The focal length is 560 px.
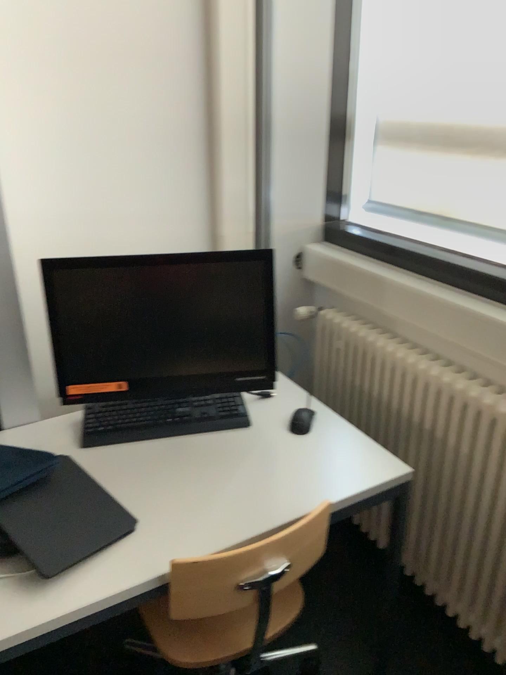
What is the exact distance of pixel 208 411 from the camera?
1567 mm

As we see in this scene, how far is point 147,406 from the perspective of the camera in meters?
1.54

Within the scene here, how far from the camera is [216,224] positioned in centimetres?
191

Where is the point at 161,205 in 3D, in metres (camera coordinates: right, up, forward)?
(-0.30, 0.40, 1.83)

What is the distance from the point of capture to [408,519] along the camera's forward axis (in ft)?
5.85

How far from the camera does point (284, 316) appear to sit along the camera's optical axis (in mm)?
2338

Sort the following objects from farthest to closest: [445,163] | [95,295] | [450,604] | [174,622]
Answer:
1. [445,163]
2. [450,604]
3. [95,295]
4. [174,622]

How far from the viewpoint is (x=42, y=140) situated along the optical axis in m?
1.59

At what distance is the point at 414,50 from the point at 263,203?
823mm

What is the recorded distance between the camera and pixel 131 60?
163 centimetres

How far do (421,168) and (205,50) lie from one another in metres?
0.83

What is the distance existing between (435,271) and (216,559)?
107cm

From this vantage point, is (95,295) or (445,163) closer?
(95,295)

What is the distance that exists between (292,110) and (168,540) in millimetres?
1485

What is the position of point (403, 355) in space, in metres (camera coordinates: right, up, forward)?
(0.45, -0.08, 1.69)

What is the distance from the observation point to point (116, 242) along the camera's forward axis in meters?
1.79

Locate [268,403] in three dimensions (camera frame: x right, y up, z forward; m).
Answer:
(0.05, -0.22, 1.66)

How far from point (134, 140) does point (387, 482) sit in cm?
122

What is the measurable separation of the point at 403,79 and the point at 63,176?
1306 mm

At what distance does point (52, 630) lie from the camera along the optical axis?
1.00 meters

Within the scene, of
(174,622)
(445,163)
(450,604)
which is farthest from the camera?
(445,163)

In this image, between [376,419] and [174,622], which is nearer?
[174,622]
